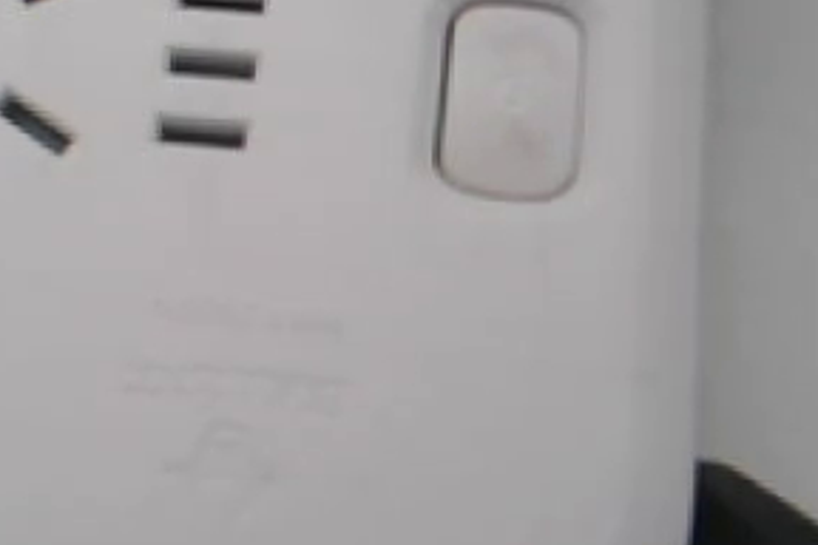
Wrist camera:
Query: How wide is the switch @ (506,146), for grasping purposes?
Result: 10 millimetres
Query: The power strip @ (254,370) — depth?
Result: 99 millimetres
